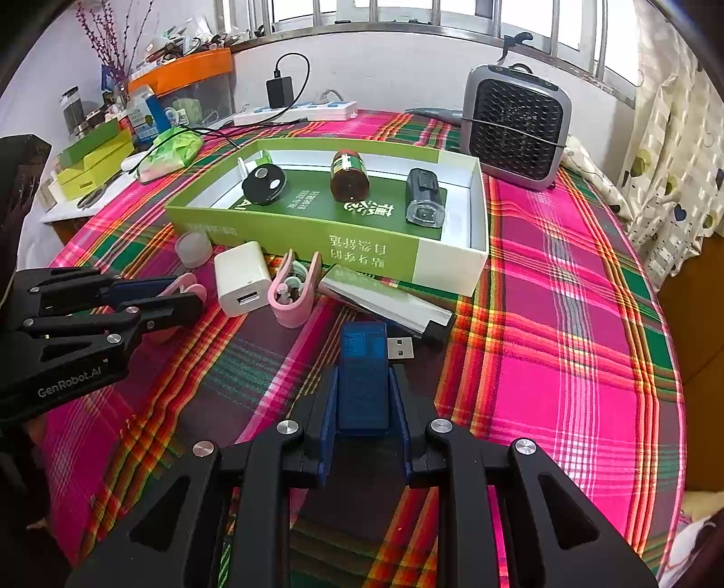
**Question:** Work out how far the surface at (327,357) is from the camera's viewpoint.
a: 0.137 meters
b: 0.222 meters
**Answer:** a: 0.137 meters

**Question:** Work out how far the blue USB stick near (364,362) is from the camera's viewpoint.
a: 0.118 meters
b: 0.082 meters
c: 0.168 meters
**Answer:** a: 0.118 meters

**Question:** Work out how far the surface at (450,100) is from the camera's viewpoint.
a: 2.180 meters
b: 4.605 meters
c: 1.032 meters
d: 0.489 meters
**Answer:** d: 0.489 meters

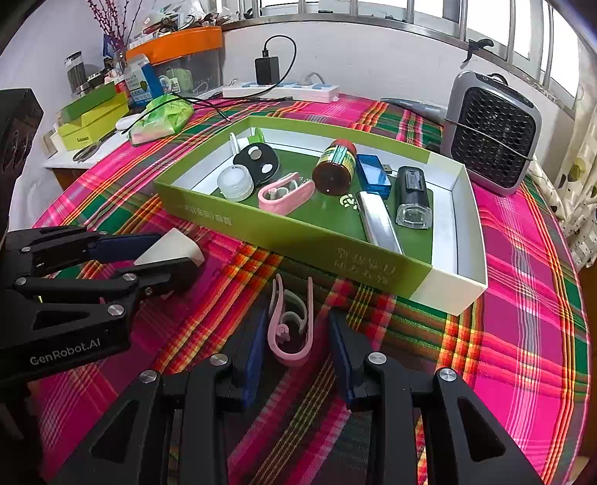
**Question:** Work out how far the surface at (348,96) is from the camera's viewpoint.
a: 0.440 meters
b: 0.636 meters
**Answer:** a: 0.440 meters

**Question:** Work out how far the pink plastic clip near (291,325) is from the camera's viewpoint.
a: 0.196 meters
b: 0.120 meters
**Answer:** b: 0.120 meters

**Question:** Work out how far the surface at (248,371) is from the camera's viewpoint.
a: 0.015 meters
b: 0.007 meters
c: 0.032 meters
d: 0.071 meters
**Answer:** d: 0.071 meters

